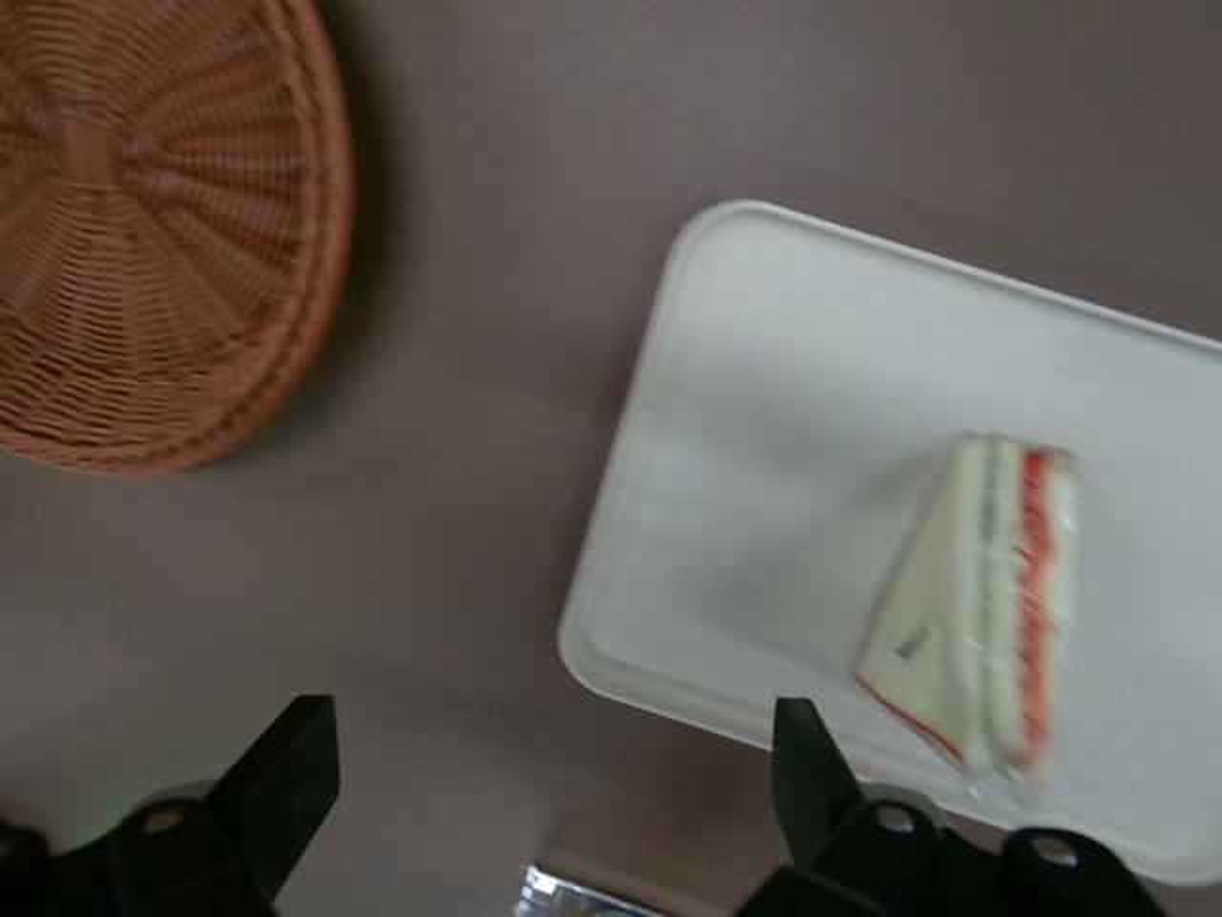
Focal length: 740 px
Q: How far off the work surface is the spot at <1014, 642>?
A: Measured up from the work surface, the spot at <1014, 642> is at 3.1 inches.
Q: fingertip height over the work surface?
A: To bring its tips level with the work surface, the hand must descend 8.5 inches.
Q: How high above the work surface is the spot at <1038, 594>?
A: Relative to the work surface, the height of the spot at <1038, 594> is 2.7 inches.
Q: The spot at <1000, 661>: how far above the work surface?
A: Relative to the work surface, the height of the spot at <1000, 661> is 3.3 inches.
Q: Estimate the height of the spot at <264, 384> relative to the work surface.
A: The spot at <264, 384> is 2.2 inches above the work surface.
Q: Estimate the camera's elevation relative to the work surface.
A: The lens's height over the work surface is 13.8 inches.
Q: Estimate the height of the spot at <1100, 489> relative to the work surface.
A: The spot at <1100, 489> is 0.0 inches above the work surface.
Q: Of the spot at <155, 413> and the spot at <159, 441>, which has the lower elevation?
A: Of the spot at <155, 413> and the spot at <159, 441>, the spot at <155, 413> is lower.
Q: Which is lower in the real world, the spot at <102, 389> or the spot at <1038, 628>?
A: Of the spot at <102, 389> and the spot at <1038, 628>, the spot at <102, 389> is lower.
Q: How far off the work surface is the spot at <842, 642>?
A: The spot at <842, 642> is 0.0 inches above the work surface.
